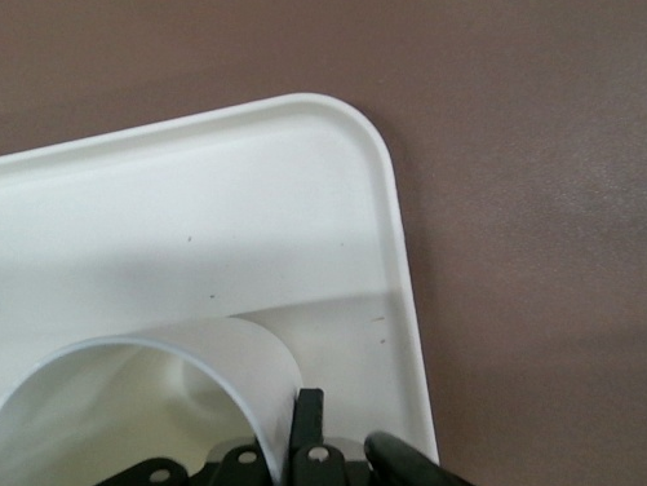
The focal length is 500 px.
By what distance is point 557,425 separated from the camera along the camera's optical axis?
178 millimetres

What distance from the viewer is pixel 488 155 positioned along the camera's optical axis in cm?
18.2

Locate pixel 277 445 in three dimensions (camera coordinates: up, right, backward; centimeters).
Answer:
(-4.9, -1.1, -12.2)

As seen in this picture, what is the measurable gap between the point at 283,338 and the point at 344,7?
0.425 ft

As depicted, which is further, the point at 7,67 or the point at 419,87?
the point at 7,67

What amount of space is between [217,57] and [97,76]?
0.05m

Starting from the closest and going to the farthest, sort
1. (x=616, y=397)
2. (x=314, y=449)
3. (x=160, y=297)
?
(x=314, y=449)
(x=616, y=397)
(x=160, y=297)

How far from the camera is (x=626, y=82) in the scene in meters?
0.17

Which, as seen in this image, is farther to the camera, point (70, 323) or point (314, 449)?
point (70, 323)

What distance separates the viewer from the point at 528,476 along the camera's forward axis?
18.0 cm

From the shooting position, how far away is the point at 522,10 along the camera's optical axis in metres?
0.18

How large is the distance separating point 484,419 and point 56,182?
195mm

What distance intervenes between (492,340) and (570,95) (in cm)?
9.3

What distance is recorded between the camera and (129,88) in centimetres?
20.6

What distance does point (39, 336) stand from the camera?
21.1cm

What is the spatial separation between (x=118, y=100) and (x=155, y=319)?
9.2 cm

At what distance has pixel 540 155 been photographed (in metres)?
0.18

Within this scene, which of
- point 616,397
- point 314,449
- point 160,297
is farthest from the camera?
point 160,297

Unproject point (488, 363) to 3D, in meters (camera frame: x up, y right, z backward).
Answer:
(-0.044, 0.060, -0.182)

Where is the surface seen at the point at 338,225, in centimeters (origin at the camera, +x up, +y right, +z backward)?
(0.7, 0.6, -18.8)

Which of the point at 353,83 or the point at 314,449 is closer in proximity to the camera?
the point at 314,449

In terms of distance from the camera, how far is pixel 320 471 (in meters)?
0.11

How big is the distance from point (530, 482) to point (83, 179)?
210mm
